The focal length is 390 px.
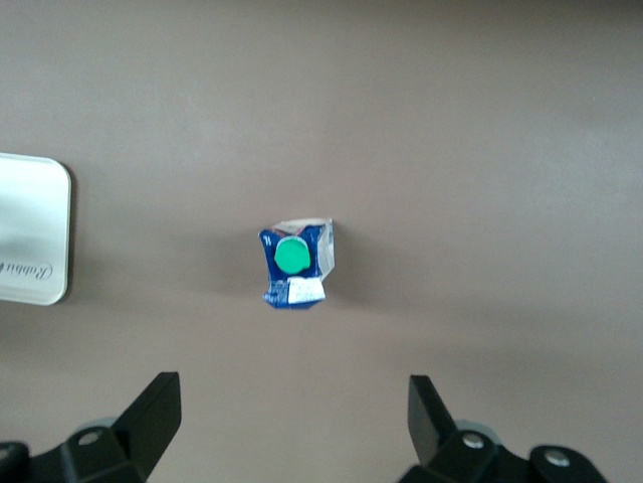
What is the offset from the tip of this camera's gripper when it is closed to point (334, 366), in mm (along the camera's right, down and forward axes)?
(26, 124, 413)

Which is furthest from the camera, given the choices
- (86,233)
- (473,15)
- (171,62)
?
(86,233)

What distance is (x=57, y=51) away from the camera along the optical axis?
0.552m

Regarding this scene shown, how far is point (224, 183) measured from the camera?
557 millimetres

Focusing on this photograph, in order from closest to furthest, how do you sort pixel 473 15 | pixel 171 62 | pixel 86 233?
pixel 473 15, pixel 171 62, pixel 86 233

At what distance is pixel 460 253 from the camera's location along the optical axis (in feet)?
1.785

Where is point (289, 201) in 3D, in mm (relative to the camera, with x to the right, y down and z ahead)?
(-49, -59, 553)

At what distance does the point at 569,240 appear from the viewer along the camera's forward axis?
0.532 m

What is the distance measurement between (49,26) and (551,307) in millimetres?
815

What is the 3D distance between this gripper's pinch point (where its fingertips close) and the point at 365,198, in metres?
0.406

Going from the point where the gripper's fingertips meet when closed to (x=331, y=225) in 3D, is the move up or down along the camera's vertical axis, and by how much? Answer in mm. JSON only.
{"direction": "up", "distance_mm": 83}

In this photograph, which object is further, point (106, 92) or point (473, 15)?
point (106, 92)

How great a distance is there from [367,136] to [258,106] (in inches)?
6.18

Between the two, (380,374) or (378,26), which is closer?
(378,26)

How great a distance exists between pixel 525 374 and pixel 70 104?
0.767m

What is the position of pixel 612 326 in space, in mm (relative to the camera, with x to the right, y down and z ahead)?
(405, 117, 541)

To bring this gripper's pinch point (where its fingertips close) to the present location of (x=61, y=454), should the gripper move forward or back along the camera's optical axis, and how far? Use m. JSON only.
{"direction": "back", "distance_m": 0.063}

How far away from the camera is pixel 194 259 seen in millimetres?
574

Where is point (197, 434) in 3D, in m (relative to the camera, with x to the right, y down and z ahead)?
(-0.199, 0.300, 0.607)

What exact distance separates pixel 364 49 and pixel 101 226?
45.7 centimetres

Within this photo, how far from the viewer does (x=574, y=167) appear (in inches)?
20.47

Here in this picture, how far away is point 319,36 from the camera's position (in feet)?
1.720

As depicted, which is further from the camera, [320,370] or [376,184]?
[320,370]

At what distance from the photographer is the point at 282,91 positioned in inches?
21.12

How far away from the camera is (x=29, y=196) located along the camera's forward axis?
576 millimetres

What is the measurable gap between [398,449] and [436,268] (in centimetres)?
28.2

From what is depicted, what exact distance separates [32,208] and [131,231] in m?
0.154
